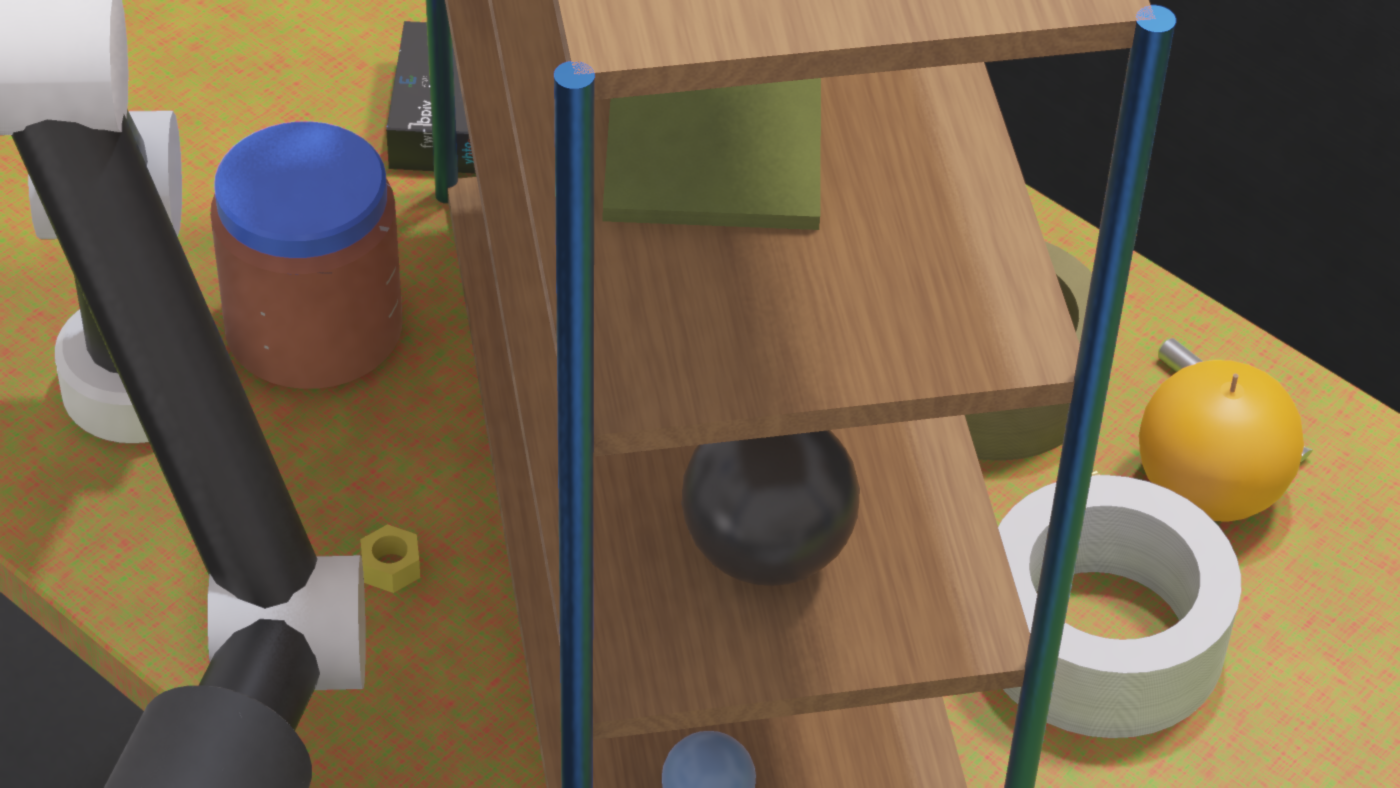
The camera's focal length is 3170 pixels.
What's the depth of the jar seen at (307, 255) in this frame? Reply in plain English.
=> The jar seen at (307, 255) sits 146 centimetres from the camera.
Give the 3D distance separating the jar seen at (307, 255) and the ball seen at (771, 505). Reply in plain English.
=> As the crow flies, the jar seen at (307, 255) to the ball seen at (771, 505) is 36 centimetres.
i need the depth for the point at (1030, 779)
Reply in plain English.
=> The point at (1030, 779) is at a depth of 125 centimetres.
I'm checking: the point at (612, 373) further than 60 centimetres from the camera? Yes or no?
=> Yes
